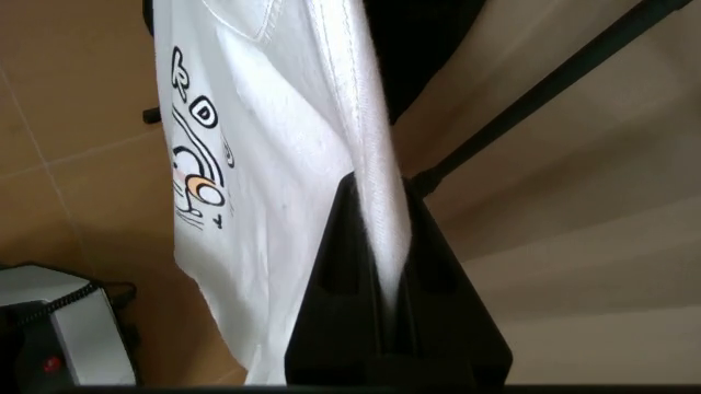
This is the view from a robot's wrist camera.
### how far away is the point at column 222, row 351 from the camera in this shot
104.8 centimeters

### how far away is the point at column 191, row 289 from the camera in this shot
106.2 centimeters

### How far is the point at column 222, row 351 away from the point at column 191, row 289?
20.9 centimeters

